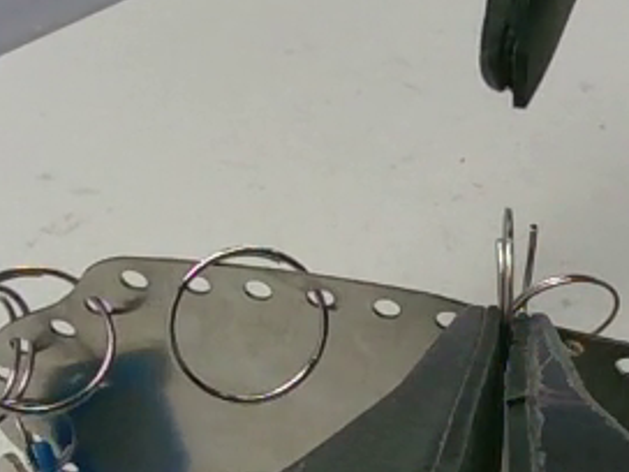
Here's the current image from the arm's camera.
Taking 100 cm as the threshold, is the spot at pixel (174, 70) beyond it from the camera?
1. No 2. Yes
1.
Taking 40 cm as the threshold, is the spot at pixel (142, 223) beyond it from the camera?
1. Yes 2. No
1.
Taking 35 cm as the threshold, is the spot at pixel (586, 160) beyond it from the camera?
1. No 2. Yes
2.
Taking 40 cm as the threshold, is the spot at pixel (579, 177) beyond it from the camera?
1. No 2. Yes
2.
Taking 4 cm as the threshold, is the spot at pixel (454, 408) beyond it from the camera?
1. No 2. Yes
2.
